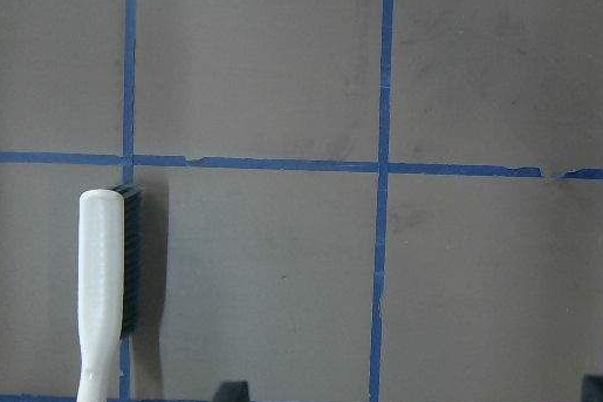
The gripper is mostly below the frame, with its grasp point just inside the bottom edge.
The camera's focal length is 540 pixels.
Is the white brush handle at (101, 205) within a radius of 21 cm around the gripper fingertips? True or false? false
